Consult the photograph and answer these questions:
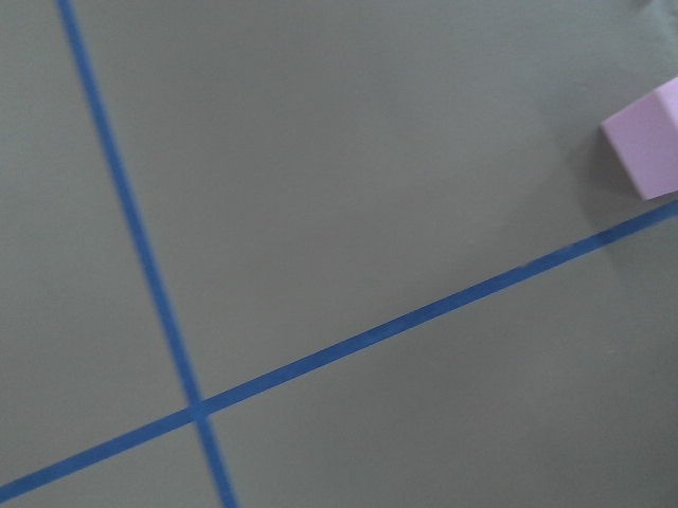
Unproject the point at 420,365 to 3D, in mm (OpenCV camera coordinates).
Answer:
(54, 73, 328)

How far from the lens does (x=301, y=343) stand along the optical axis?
12.92 inches

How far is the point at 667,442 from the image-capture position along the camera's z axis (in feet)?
1.064

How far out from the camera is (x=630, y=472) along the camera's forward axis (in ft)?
1.059

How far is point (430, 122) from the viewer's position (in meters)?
0.343

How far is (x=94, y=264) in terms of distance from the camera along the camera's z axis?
0.331 meters

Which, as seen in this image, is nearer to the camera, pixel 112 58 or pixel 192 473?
pixel 192 473

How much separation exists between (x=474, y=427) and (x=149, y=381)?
0.216 meters

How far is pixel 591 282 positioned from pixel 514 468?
5.31 inches

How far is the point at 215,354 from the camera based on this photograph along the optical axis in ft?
1.073

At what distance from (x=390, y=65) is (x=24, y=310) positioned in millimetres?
300

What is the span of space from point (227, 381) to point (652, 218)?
31.0 cm

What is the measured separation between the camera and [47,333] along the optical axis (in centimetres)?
32.7

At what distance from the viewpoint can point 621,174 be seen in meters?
0.340

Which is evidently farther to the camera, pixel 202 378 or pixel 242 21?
pixel 242 21

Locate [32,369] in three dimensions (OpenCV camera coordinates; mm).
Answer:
(-203, 75, 324)

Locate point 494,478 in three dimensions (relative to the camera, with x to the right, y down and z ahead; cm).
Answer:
(10.2, 14.6, 32.2)

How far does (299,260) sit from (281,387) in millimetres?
85

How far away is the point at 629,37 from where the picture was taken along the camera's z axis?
0.349 metres

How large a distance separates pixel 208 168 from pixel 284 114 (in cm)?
6.5
